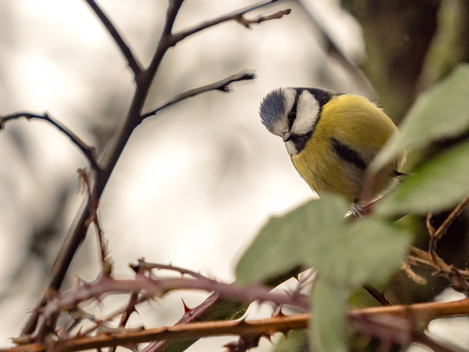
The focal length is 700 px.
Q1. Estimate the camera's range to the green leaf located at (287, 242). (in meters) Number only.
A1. 0.305

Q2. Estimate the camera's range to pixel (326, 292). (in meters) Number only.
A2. 0.304

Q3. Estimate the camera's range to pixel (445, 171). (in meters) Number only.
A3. 0.301

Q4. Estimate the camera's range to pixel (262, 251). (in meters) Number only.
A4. 0.306

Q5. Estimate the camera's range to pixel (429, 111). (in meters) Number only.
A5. 0.309

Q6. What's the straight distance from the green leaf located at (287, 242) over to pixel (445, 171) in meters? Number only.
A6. 0.074

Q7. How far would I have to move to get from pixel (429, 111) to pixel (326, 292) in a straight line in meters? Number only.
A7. 0.092

